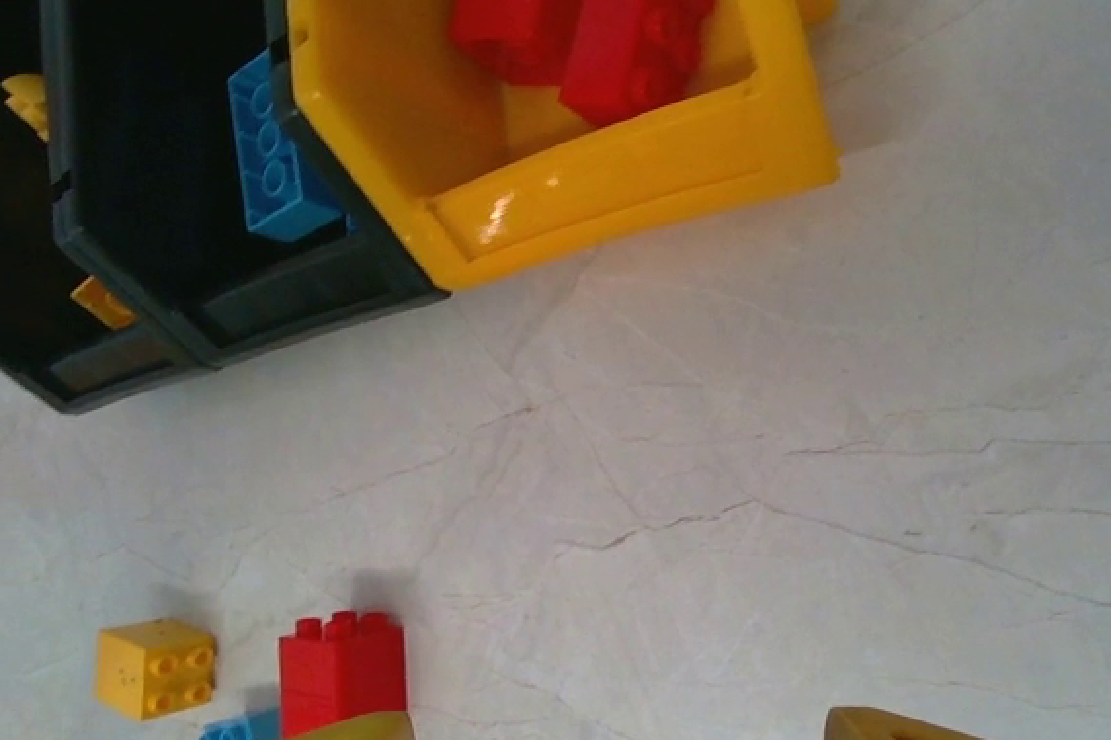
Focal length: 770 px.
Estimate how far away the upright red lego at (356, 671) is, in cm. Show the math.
True size ≈ 4.4 cm
Edges: (279, 676), (406, 669)
Size in the image = sqrt((406 - 279)^2 + (676 - 669)^2) = 127 px
Depth = focal length * true size / size in the image = 770 * 4.4 / 127 = 26.7 cm
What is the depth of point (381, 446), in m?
0.291
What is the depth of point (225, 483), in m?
0.342
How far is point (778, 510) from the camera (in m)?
0.211
